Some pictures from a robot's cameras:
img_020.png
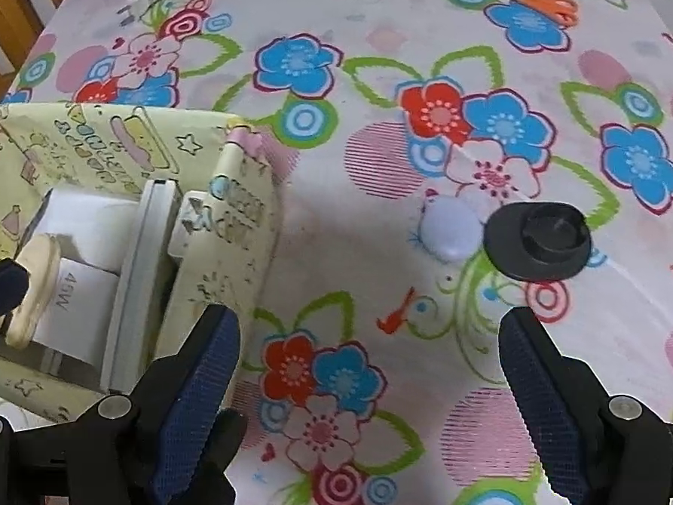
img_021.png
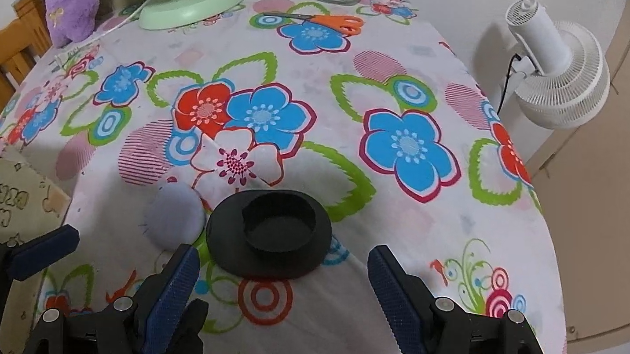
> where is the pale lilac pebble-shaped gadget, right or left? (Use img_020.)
Right.
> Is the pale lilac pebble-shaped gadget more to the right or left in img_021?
Left.
